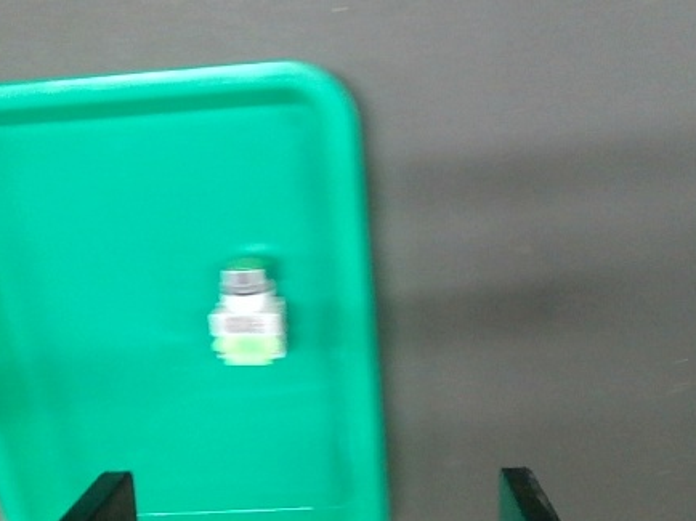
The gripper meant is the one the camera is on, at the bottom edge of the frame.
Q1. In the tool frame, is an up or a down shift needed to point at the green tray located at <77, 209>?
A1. Up

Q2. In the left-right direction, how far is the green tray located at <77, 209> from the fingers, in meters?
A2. Left: 0.164 m

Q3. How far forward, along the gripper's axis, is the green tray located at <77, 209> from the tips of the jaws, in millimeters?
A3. 225 mm

